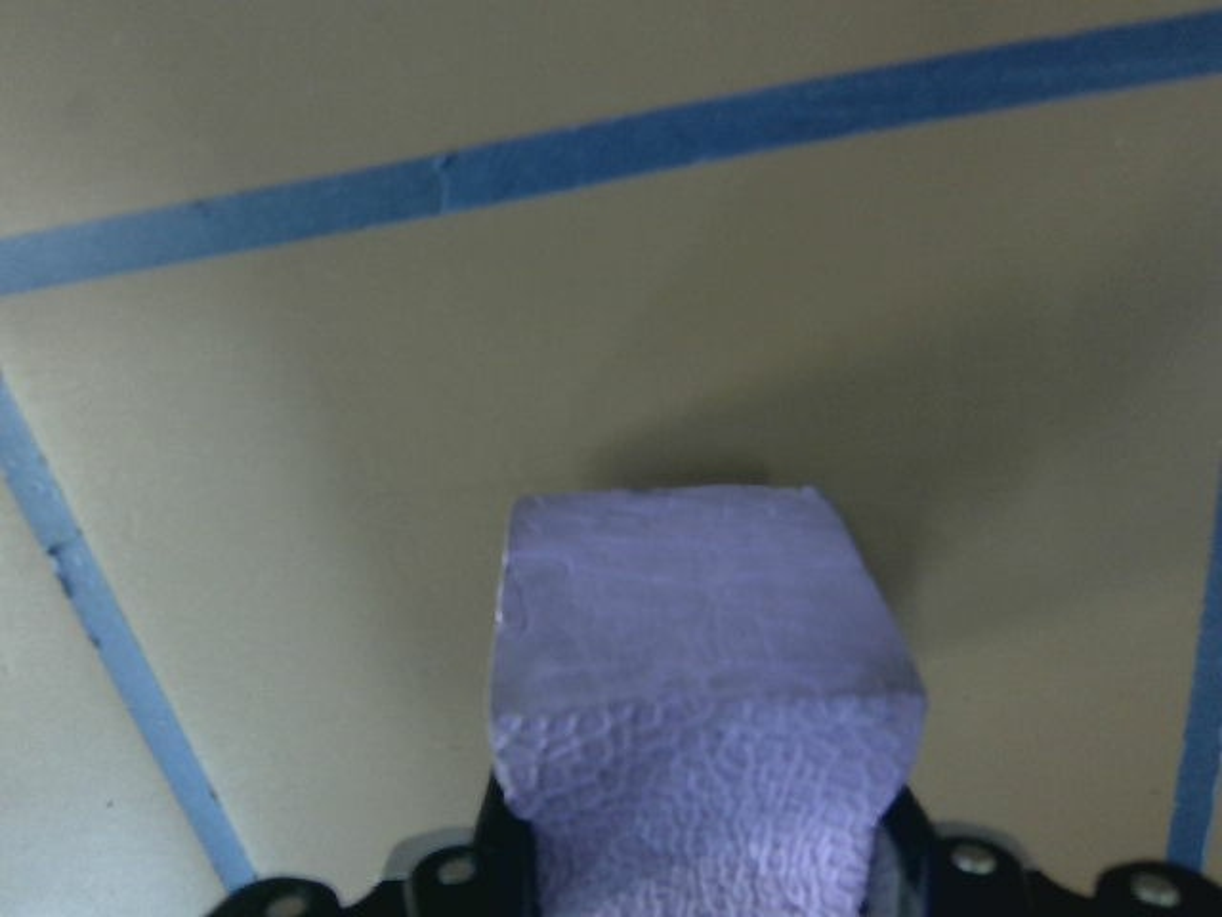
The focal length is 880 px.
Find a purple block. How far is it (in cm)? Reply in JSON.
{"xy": [695, 700], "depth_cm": 11.1}
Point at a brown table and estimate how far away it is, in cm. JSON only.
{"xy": [573, 325], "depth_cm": 16.4}
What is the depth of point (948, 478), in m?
0.178
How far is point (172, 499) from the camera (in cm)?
18.1
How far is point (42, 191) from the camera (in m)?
0.154
